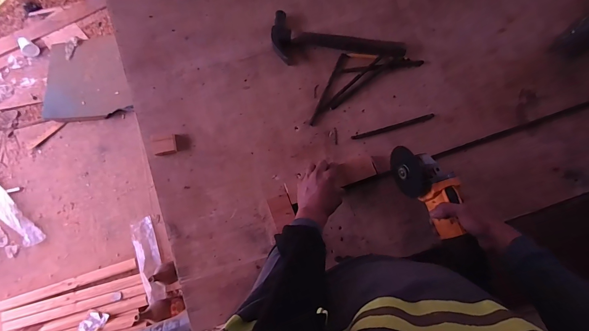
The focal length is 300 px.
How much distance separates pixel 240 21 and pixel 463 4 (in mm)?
559

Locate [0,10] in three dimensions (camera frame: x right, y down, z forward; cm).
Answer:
(-165.0, -86.9, 170.8)

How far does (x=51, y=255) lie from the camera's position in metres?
1.415

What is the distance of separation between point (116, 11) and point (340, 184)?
69.9cm

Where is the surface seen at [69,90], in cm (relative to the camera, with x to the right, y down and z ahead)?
(-111.2, -37.0, 150.2)

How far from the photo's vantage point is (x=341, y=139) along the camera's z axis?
0.704m

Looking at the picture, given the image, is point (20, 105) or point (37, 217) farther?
point (20, 105)

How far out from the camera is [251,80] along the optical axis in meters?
0.735

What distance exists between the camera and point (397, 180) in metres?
0.608

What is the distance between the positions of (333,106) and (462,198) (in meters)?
0.333

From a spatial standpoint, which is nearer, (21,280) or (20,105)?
(21,280)

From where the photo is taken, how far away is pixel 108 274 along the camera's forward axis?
54.60 inches

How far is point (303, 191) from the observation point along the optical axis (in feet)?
1.983

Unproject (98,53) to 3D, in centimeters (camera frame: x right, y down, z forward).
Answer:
(-100.4, -57.3, 155.6)

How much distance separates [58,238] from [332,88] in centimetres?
149.6

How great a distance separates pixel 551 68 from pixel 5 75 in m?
2.342

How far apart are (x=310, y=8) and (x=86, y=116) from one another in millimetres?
1334

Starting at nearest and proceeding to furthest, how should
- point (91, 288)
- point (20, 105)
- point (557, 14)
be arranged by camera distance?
point (557, 14) < point (91, 288) < point (20, 105)

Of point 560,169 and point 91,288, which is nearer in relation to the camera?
point 560,169

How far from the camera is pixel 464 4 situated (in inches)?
29.95

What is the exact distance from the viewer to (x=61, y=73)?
1.524 m

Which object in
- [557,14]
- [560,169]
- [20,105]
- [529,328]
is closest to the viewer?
[529,328]

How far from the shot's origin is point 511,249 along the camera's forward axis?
0.470 metres
